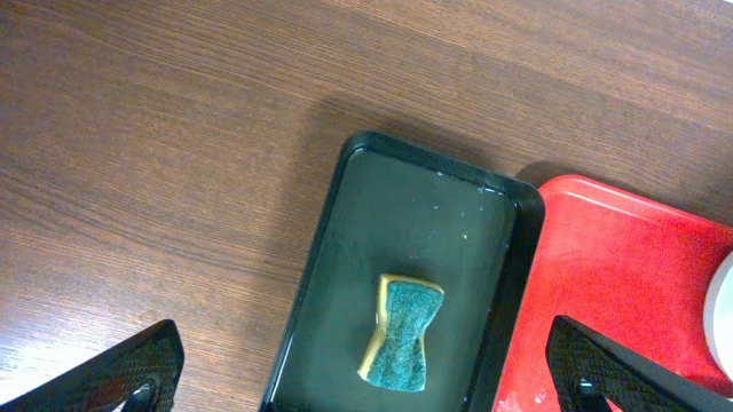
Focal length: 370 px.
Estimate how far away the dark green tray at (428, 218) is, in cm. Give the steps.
True size ≈ 19.0 cm
Opposite edges: (306, 268), (511, 333)
Size in the image = sqrt((511 - 306)^2 + (333 - 268)^2) = 215 px
Distance from the camera = focal length * true size / size in the image = 370 * 19.0 / 215 = 32.7 cm
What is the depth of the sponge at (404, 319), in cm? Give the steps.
True size ≈ 9.2 cm
Opposite edges: (389, 388), (413, 279)
Size in the image = sqrt((413 - 389)^2 + (388 - 279)^2) = 112 px
Distance from the camera = focal length * true size / size in the image = 370 * 9.2 / 112 = 30.4 cm
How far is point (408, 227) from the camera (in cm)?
34.8
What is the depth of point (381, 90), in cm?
35.9
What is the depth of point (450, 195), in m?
0.355
